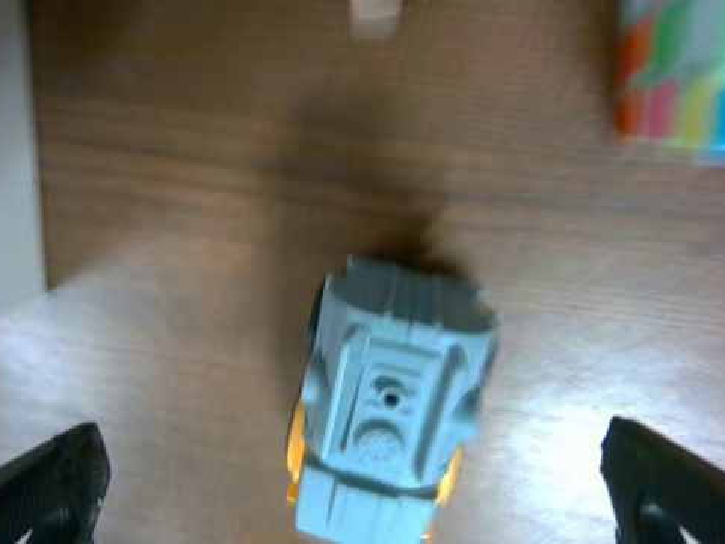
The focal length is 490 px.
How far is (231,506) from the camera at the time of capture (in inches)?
9.20

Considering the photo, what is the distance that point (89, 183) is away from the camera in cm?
19.5

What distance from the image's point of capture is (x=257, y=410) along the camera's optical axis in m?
0.216

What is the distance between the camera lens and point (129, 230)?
7.84 inches

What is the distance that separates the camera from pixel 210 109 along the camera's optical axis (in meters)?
0.181

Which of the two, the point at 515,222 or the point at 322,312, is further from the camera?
the point at 515,222

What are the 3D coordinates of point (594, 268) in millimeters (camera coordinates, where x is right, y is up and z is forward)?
(84, 1, 181)

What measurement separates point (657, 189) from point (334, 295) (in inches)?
4.70

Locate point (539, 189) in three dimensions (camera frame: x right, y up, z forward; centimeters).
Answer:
(6.3, 2.9, 17.5)

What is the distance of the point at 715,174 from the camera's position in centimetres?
16.7

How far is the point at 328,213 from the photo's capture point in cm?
18.7

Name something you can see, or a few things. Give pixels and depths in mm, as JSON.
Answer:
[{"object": "multicoloured puzzle cube", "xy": [718, 76], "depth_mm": 111}]

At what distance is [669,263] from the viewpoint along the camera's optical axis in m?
0.177

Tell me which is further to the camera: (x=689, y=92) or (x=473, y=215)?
(x=473, y=215)

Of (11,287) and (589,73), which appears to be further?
(11,287)

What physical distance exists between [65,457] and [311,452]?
0.073 metres

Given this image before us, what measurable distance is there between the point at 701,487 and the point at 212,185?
17.2 cm

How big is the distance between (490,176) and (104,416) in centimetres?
20.4
